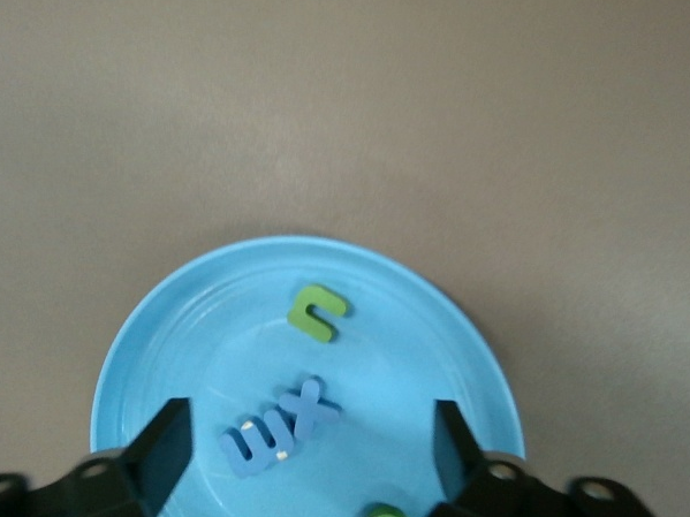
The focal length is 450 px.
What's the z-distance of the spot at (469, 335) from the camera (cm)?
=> Maybe 18.9 centimetres.
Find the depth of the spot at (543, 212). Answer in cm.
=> 20.7 centimetres.
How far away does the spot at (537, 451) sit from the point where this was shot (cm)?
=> Estimated at 20.9 centimetres.
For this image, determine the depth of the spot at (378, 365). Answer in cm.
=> The camera is 21.2 centimetres from the spot at (378, 365).
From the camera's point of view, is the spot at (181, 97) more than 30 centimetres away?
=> Nope
